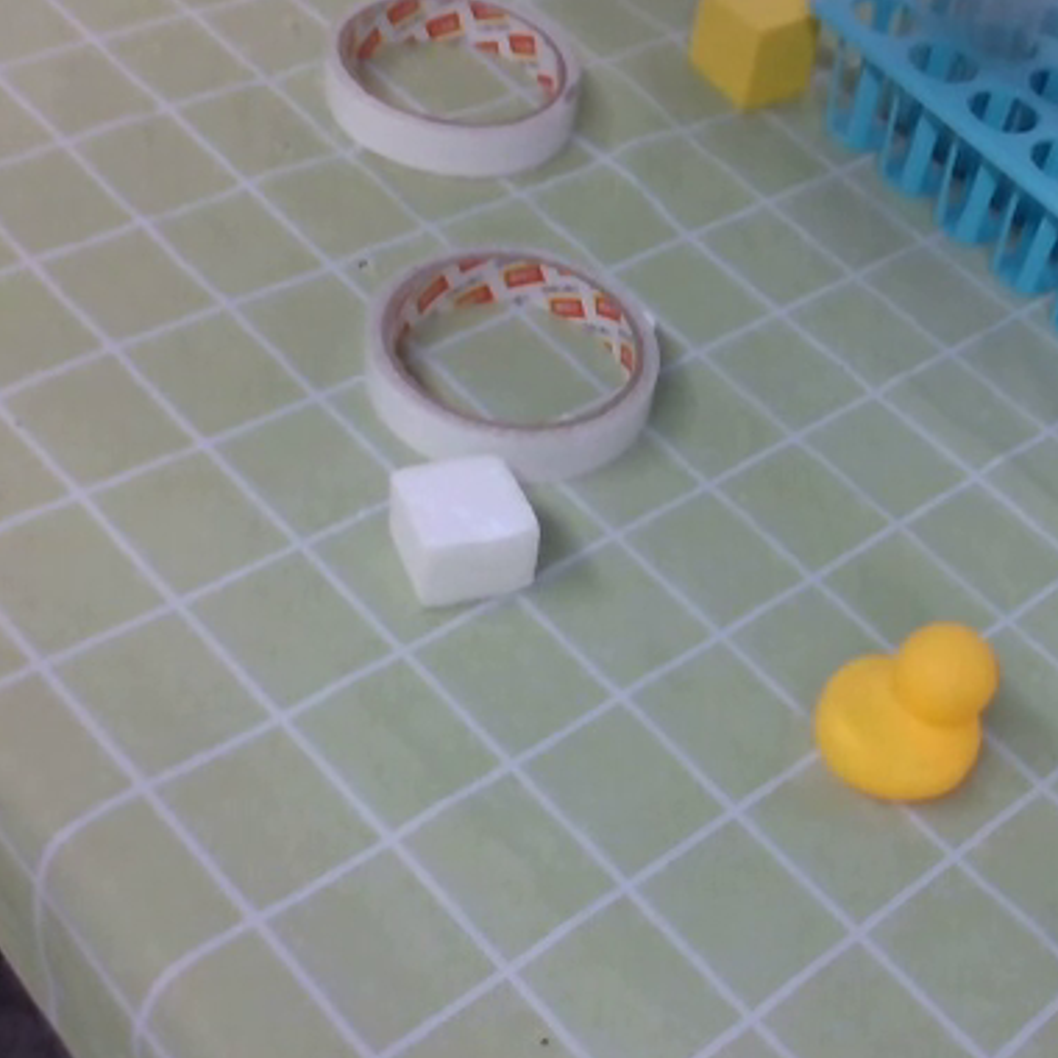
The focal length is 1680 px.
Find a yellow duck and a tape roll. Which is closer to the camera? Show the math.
Yellow duck: at (900, 733), depth ≈ 46.0 cm
Tape roll: at (416, 140), depth ≈ 59.9 cm
Comparison: 46.0 < 59.9
Closer: yellow duck
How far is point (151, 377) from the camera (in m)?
0.52
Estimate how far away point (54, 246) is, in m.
0.55
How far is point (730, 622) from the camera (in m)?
0.51
